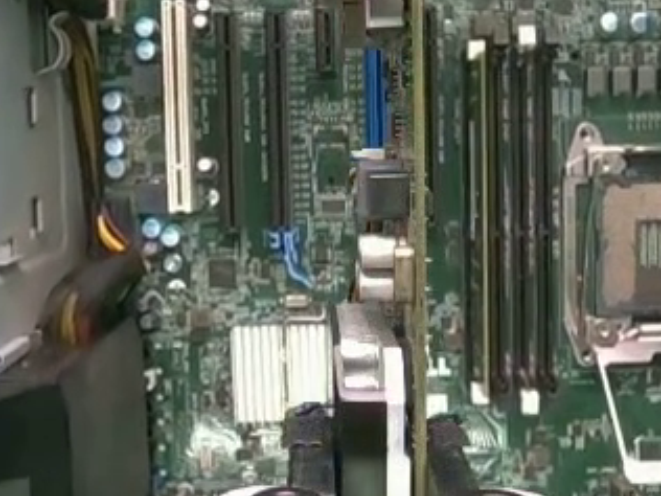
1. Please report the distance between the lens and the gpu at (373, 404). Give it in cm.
13.4 cm, roughly.
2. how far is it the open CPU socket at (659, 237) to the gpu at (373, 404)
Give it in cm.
Roughly 25.3 cm in a straight line.
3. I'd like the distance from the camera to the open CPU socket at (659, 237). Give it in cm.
Looks like 34.8 cm.
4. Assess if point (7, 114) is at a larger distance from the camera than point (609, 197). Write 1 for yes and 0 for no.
0
